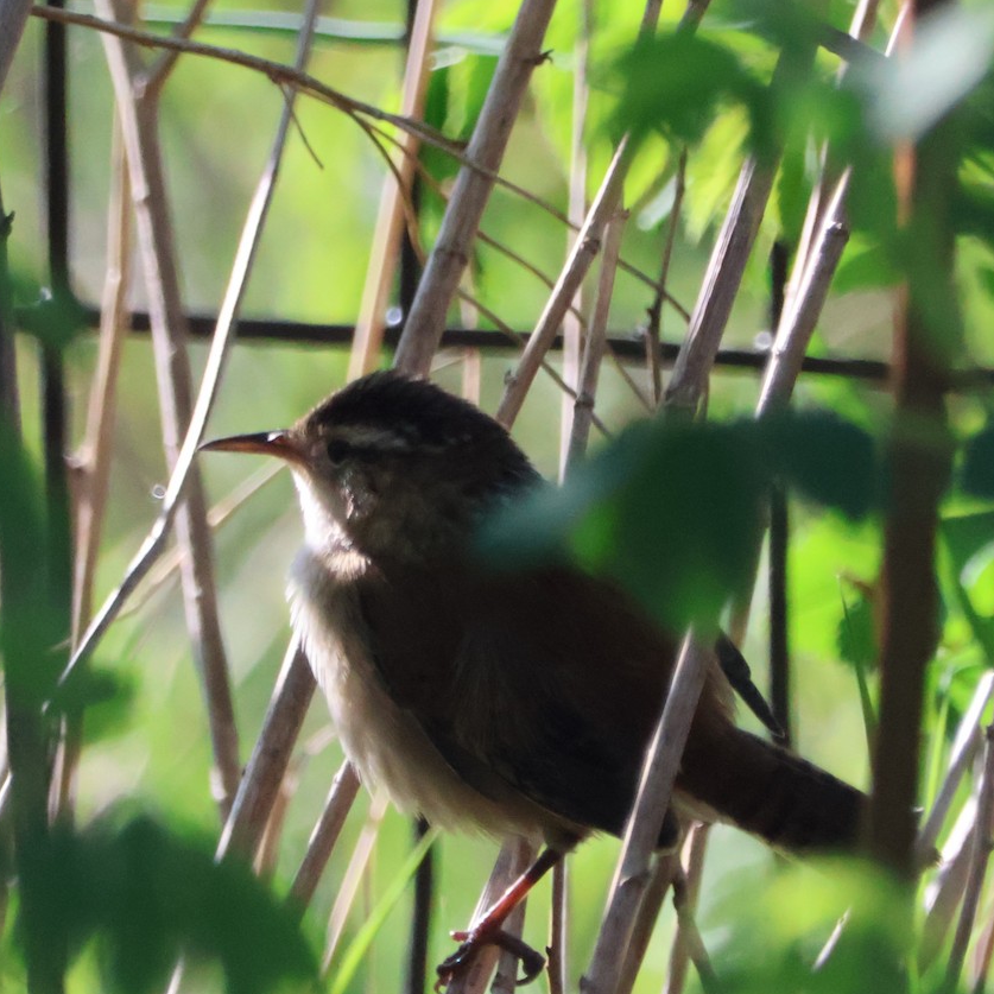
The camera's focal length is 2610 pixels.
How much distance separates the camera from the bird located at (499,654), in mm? About 452 mm
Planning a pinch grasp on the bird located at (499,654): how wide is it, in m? About 0.052 m
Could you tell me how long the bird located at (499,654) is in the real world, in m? About 0.127 m
